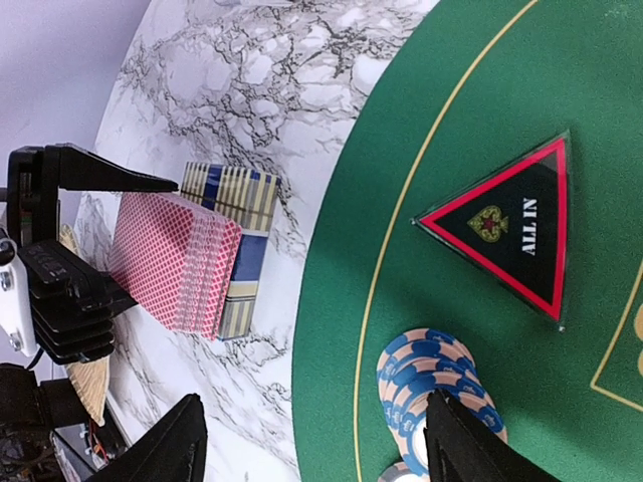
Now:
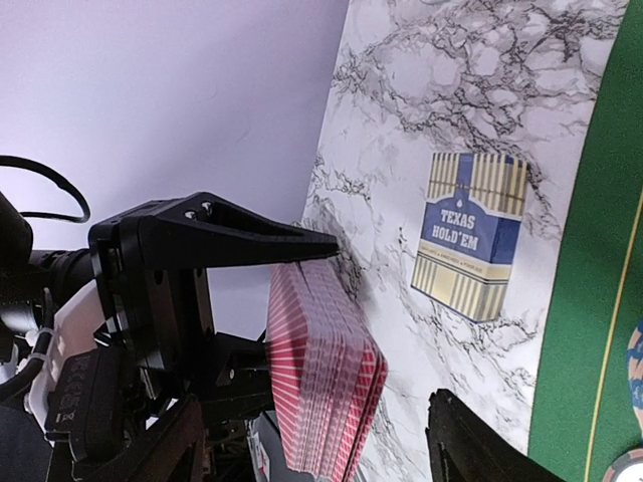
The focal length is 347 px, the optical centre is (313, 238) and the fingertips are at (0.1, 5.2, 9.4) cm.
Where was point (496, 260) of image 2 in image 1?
[239, 277]
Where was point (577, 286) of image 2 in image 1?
[322, 304]
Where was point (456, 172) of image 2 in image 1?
[204, 184]
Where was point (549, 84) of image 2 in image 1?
[312, 99]
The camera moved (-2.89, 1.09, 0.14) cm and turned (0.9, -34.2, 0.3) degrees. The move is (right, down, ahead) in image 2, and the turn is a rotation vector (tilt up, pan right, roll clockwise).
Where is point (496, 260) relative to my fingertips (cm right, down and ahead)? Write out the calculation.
In image 1: (239, 277)
Lens distortion: too large to triangulate
Depth ≈ 16.2 cm
Right of the camera ≈ 9.5 cm
Down from the camera ≈ 1.1 cm
Offset = (right, down, depth) − fingertips = (9.5, 1.1, 16.2) − (0.1, 5.2, 9.4) = (9.4, -4.1, 6.8) cm
If I closed now, would that point be between the fingertips? no
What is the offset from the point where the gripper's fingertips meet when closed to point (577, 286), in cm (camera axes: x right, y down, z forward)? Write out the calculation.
In image 1: (322, 304)
Lens distortion: too large to triangulate
Depth ≈ 12.6 cm
Right of the camera ≈ 12.1 cm
Down from the camera ≈ 2.2 cm
Offset = (right, down, depth) − fingertips = (12.1, 2.2, 12.6) − (0.1, 5.2, 9.4) = (12.0, -3.0, 3.2) cm
If I closed now, would that point be between the fingertips? no
